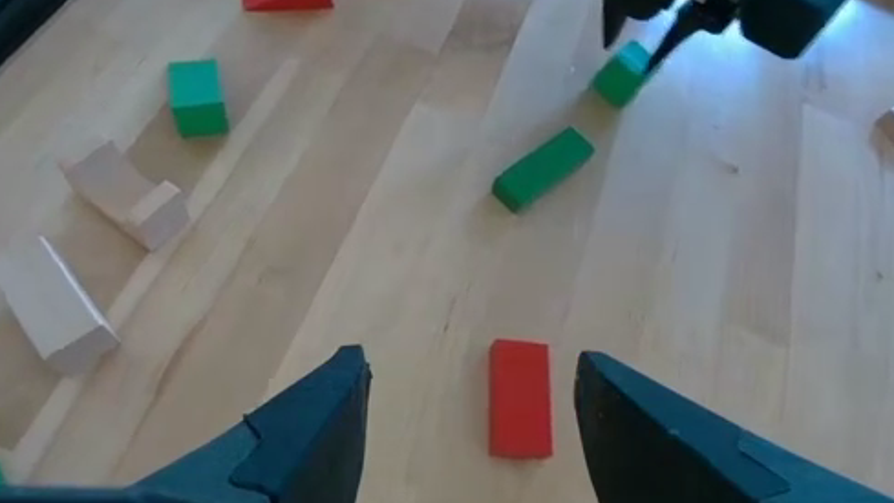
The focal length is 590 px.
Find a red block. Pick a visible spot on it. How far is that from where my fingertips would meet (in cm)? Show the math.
Where the fingertips would meet: at (475, 379), depth ≈ 11.0 cm
Red block: at (521, 397), depth ≈ 31.9 cm
Forward = object depth − fingertip depth = 31.9 − 11.0 = 20.9 cm
Right of the fingertips ≈ 4.4 cm
Down from the fingertips ≈ 4.7 cm
Distance = √(forward² + right² + down²) = √(20.9² + 4.4² + 4.7²) = 21.9 cm
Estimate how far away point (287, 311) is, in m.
0.329
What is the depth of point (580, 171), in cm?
41.2
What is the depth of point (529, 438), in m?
0.310
